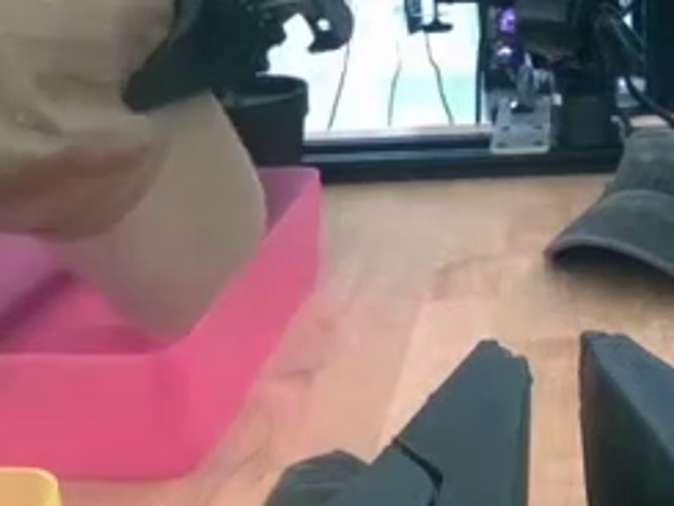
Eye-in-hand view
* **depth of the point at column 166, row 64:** 40.5 centimeters.
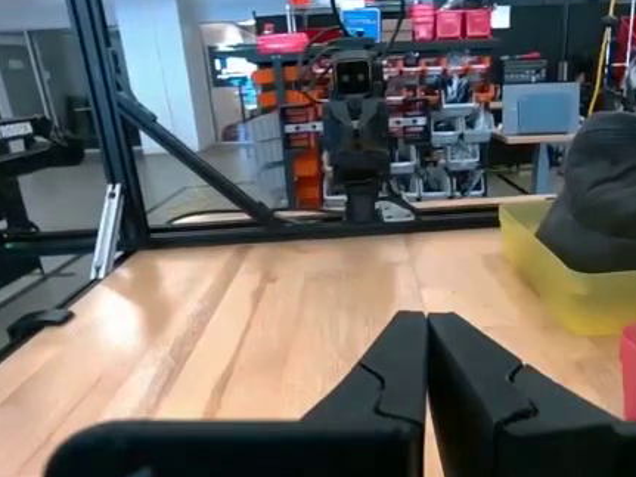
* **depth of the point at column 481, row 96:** 269.8 centimeters.
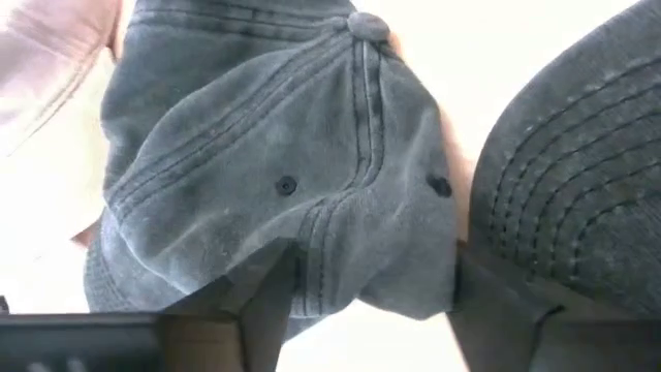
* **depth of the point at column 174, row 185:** 12.8 centimeters.
